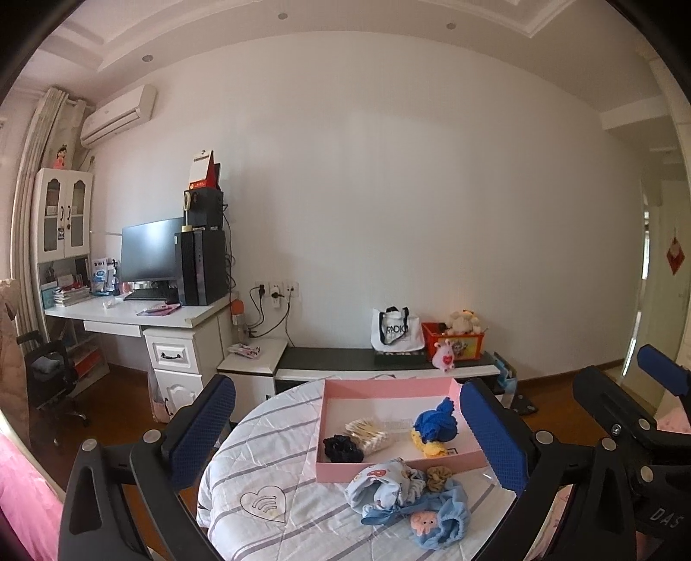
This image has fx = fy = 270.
I'd like to know how much farther the spot at pixel column 270, row 234 is than the black scrunchie at column 341, row 449 from where the camera is. Report lengths in m. Digits only. Answer: 1.13
what is distance of the blue headband at column 441, row 518 to the camera
Report lengths in m. Digits only. Answer: 0.25
Report the depth value at the white desk at column 143, row 321. Report lengths in m. Digits only. Answer: 1.05
What's the depth of the pink box at column 462, row 462 in this frame, in m? Digits only. Answer: 0.36
